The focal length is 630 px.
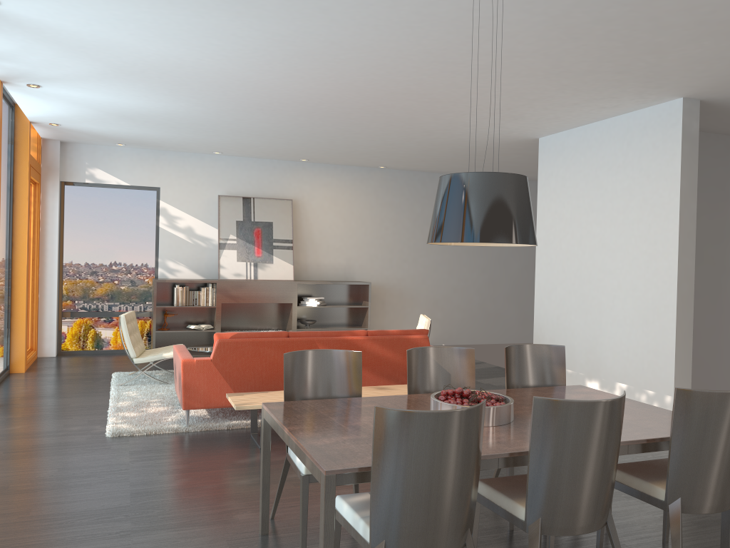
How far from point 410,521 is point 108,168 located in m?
8.63

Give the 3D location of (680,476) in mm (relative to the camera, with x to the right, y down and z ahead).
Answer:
(1434, 944, 2874)

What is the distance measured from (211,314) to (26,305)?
274 centimetres

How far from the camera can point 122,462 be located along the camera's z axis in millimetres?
4593

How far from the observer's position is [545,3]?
3.98 m

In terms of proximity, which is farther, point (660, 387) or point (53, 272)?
point (53, 272)

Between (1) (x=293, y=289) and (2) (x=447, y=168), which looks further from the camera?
(2) (x=447, y=168)

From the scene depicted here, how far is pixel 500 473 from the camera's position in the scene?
455 centimetres

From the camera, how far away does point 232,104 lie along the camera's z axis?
678cm

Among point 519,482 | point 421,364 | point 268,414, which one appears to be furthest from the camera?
point 421,364

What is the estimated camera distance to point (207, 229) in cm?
1009

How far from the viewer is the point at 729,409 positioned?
281 cm

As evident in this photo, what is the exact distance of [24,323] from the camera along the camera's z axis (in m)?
7.92

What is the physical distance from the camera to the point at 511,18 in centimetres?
422

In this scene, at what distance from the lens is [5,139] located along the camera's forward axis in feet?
24.4

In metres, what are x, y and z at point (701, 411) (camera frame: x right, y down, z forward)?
(1.50, 0.64, 2.81)

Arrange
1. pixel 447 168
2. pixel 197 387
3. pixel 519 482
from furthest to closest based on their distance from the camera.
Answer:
pixel 447 168, pixel 197 387, pixel 519 482

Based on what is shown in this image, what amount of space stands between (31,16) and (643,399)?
6342mm

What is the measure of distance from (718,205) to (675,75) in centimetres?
295

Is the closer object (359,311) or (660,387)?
(660,387)

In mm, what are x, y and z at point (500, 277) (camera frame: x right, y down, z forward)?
(2573, 180, 12039)

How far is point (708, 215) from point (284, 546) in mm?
6600

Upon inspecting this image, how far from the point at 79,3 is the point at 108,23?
0.35 metres
